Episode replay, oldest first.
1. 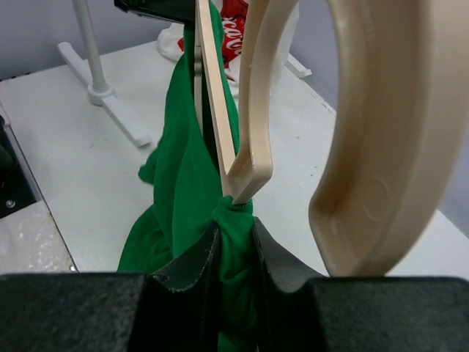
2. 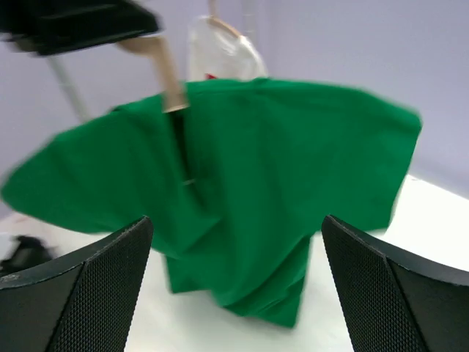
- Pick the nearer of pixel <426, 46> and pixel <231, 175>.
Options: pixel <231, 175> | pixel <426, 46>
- pixel <231, 175>
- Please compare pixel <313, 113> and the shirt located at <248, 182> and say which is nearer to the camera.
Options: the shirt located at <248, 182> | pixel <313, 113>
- pixel <313, 113>
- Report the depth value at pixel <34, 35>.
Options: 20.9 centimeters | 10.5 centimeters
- 20.9 centimeters
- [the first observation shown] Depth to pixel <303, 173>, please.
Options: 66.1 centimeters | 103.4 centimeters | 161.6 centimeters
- 66.1 centimeters
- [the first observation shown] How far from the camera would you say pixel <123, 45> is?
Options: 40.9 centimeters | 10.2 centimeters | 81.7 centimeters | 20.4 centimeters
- 81.7 centimeters
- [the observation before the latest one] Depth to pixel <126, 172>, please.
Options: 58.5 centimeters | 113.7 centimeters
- 58.5 centimeters
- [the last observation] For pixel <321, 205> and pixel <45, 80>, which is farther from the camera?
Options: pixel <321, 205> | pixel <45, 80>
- pixel <45, 80>
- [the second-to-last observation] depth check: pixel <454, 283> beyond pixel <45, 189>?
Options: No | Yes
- No
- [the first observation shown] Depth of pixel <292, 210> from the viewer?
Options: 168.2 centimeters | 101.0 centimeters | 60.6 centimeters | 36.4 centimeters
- 60.6 centimeters
